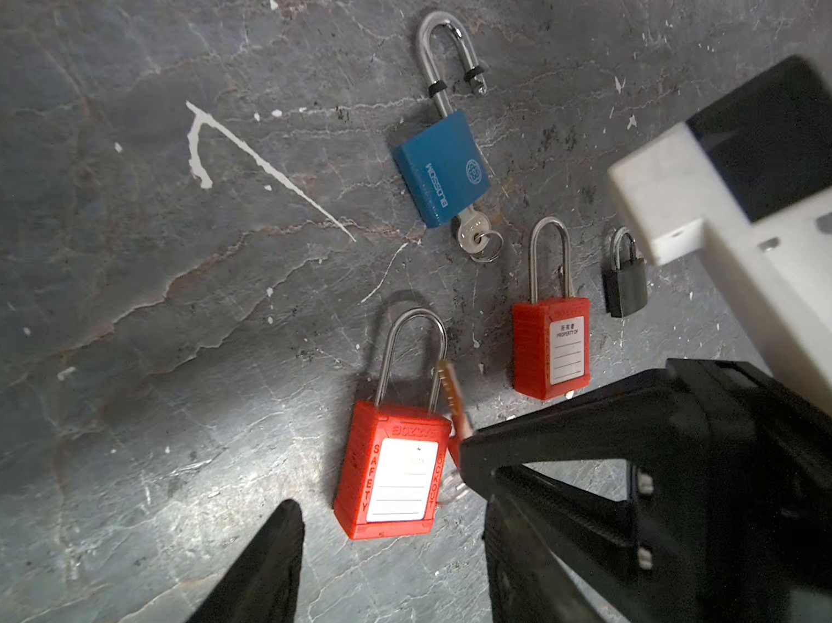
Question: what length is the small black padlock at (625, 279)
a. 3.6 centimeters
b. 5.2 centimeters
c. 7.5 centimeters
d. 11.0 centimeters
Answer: b.

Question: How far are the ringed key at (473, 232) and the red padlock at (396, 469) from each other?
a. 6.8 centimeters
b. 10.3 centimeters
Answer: b.

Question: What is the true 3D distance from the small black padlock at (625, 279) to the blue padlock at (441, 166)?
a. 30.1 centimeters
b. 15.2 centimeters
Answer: b.

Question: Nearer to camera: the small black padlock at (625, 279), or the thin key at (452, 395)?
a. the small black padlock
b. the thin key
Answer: b.

